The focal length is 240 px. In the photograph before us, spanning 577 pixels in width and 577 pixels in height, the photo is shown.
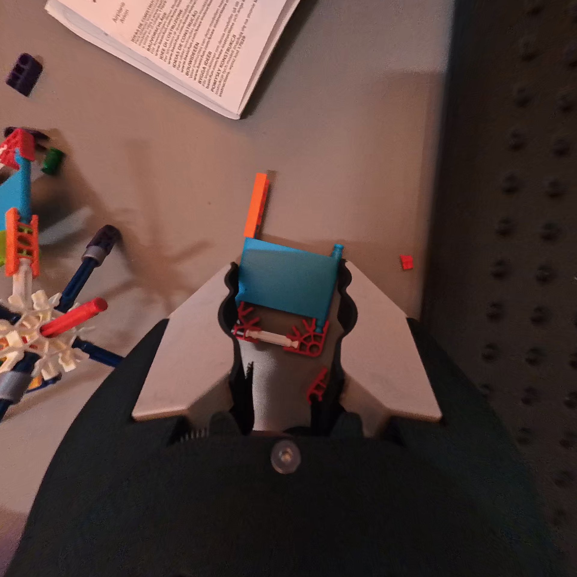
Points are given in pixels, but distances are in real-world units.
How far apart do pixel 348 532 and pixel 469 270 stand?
0.440 feet

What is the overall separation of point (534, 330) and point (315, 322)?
4.50 inches

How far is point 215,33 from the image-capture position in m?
0.133

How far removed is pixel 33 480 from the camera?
6.55 inches

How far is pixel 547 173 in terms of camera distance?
0.124m

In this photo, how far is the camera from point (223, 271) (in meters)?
0.120

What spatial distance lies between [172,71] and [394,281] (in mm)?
180

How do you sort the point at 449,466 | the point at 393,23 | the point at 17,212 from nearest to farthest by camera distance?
the point at 449,466 → the point at 17,212 → the point at 393,23

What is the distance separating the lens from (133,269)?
15.9 centimetres

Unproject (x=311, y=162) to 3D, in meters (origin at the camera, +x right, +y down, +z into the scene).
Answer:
(0.014, -0.079, 0.151)

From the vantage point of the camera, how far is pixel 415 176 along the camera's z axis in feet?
0.486

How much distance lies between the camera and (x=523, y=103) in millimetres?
124

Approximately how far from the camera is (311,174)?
15.2 centimetres

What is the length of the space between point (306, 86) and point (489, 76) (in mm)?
97

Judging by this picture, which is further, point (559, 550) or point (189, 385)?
point (559, 550)

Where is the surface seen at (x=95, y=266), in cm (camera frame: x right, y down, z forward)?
(-10.8, -1.2, 13.6)

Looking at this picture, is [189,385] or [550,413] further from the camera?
[550,413]
